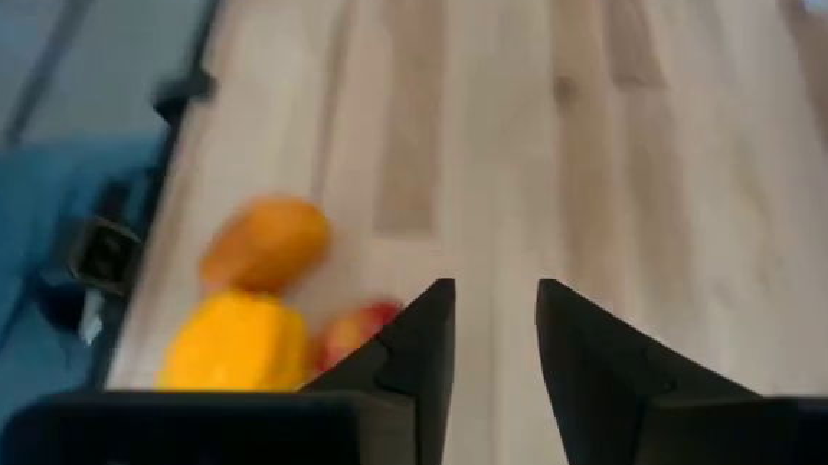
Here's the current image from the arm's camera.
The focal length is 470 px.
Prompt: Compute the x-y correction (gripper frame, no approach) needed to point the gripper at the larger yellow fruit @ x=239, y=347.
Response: 127 millimetres to the left, 99 millimetres down.

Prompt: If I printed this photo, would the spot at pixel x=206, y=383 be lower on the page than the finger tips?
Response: Yes.

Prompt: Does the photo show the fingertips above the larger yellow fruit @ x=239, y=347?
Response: Yes.

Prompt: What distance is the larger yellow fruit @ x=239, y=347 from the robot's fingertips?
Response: Approximately 200 millimetres.

